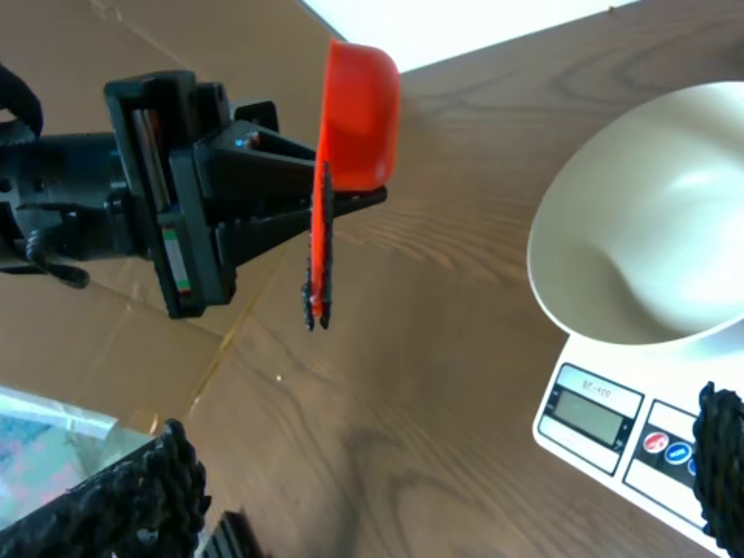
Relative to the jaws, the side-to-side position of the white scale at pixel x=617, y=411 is 0.12 m to the right.
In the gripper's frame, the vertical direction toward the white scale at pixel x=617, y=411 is down.
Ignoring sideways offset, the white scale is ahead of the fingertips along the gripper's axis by 0.19 m.
